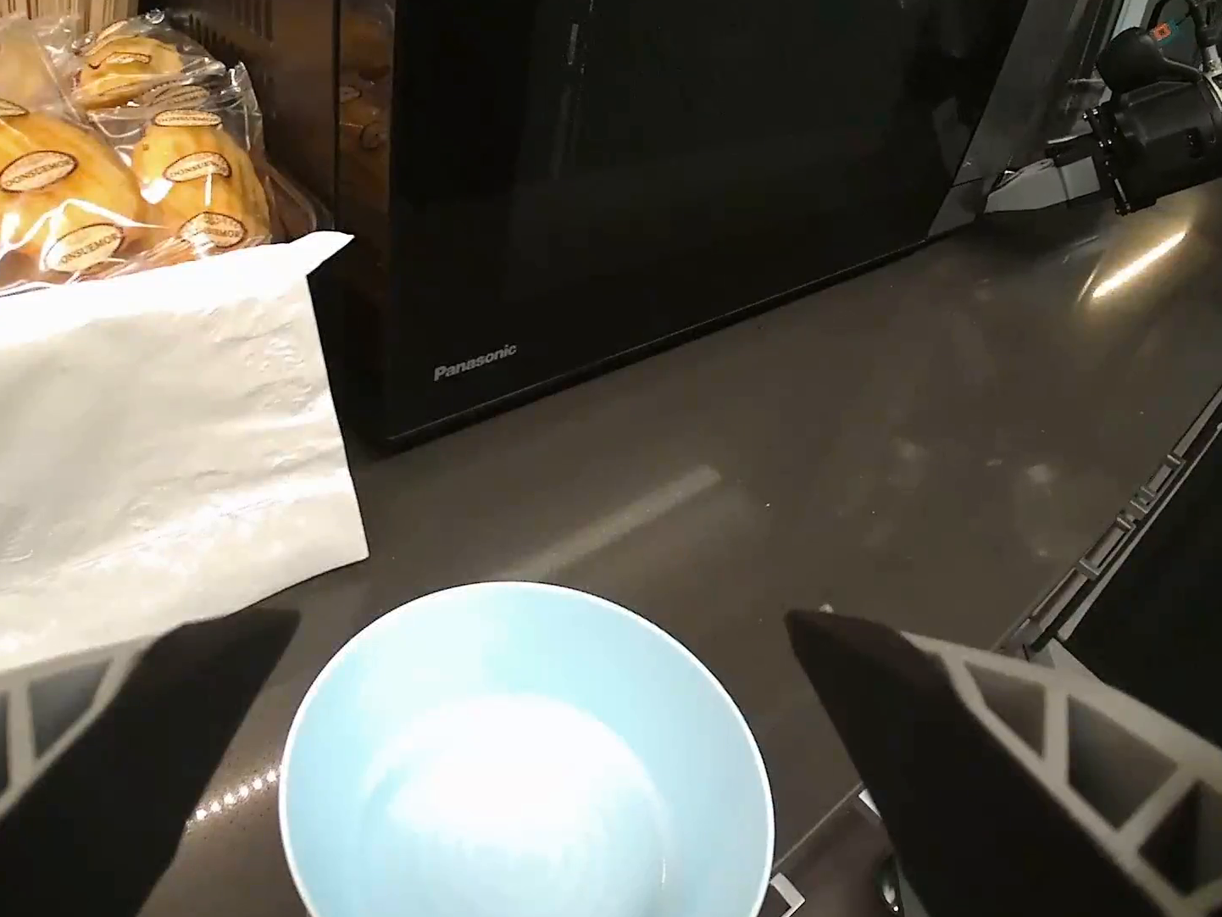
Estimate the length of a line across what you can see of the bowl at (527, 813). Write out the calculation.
Real size ≈ 11.9 cm
Edge pixels: (294, 717), (759, 910)
Size in the image = √((759 − 294)² + (910 − 717)²) = 503 px
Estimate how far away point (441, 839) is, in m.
0.221
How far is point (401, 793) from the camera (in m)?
0.228
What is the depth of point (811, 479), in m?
0.365
